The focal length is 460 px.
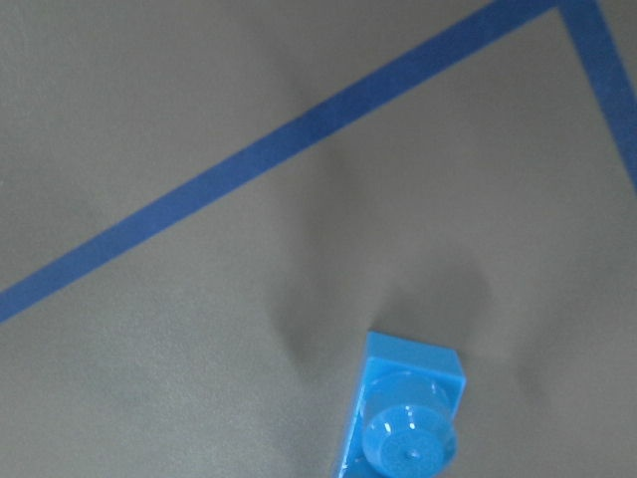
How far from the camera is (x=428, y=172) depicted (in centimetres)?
15.6

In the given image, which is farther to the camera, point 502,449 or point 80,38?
point 502,449

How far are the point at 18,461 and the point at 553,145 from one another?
0.256 m

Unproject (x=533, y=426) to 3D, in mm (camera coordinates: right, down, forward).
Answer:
(83, 71, 178)

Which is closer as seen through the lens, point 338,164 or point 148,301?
point 338,164

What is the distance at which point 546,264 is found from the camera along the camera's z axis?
0.161 meters

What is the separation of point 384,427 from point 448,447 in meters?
0.020

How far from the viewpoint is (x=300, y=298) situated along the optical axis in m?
0.173

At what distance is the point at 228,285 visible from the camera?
0.175 meters

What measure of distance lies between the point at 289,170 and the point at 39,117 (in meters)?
0.090

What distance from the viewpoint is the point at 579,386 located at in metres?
0.172

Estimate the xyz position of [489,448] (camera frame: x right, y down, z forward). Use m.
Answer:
(0.067, 0.082, 0.182)

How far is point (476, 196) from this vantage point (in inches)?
6.17

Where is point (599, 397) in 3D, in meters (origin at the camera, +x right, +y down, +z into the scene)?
(0.105, 0.058, 0.172)

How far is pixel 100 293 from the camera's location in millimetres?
181

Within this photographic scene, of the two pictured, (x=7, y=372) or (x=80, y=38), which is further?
(x=7, y=372)

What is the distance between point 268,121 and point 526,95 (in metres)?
0.084

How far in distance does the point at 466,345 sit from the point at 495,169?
65mm

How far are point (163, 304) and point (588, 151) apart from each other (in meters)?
0.160

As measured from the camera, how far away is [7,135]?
6.51 inches

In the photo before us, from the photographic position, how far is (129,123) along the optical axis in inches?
6.31
